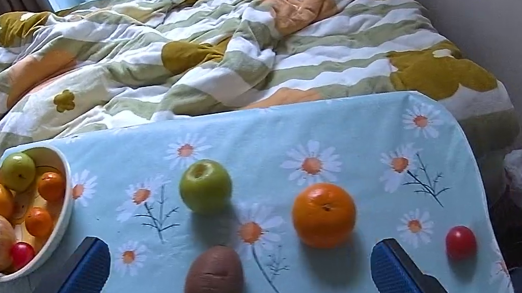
Operator: A tight bounding box around the small red tomato @ (461, 242) must grow to also include the green apple. Which side edge has to be pushed outward, the right or left one?
Robot: Left
Operator: With x counting up from the image's left edge, would assigning the brown kiwi's x to the small red tomato @ (461, 242) by mistake give an x that is too small or too large?
Robot: Too small
Operator: Which way should the camera pan to bring the cream bowl @ (65, 208) to the middle of the frame: left or right?
Robot: Left
